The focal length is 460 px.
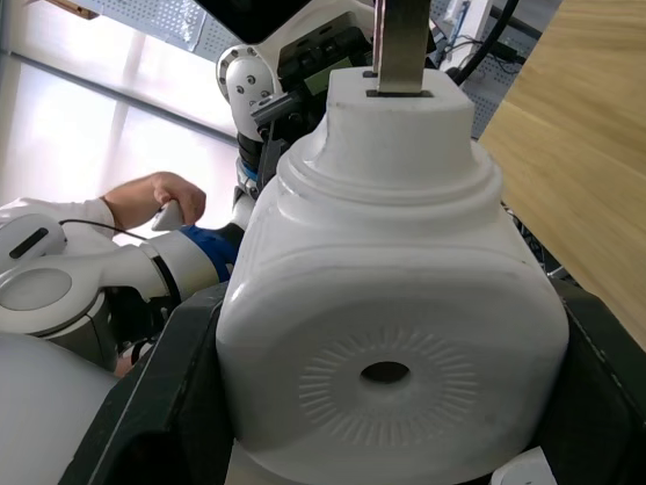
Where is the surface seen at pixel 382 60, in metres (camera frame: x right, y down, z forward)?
(0.009, -0.028, 0.069)

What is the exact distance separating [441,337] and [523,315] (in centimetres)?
1.2

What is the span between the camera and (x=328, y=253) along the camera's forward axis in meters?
0.064

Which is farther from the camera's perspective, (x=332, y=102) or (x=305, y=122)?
(x=305, y=122)

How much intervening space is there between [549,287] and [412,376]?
0.083ft

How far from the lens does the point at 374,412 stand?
78mm

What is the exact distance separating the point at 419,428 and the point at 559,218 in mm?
446

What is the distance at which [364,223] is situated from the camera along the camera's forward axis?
0.216 feet

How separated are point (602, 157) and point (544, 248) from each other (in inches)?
4.22

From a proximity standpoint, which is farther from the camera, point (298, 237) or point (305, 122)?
point (305, 122)

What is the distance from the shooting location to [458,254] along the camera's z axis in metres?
0.063

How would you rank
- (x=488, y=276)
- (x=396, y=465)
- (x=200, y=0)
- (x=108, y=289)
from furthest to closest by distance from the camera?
(x=108, y=289) → (x=200, y=0) → (x=396, y=465) → (x=488, y=276)

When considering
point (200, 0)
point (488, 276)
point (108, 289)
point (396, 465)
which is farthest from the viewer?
point (108, 289)

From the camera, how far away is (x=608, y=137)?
17.29 inches

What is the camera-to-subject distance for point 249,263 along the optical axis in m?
0.070

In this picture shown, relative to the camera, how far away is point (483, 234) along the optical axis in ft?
0.220

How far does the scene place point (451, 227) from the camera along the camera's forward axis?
66mm

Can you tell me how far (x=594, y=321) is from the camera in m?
0.070

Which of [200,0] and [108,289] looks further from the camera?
[108,289]

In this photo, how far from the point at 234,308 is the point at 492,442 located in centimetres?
5.2

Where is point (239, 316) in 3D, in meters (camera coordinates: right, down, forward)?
(-0.012, 0.011, 0.065)

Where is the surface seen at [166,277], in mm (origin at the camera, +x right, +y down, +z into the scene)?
(-109, 25, 319)

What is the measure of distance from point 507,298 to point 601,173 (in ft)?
1.469
